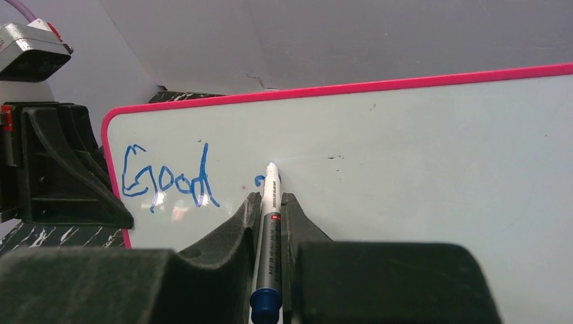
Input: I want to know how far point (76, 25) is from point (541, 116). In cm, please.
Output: 84 cm
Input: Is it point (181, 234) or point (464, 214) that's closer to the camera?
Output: point (464, 214)
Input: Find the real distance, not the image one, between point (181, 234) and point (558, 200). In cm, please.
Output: 26 cm
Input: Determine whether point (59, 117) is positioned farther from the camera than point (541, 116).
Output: yes
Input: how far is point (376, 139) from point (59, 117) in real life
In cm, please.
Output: 26 cm
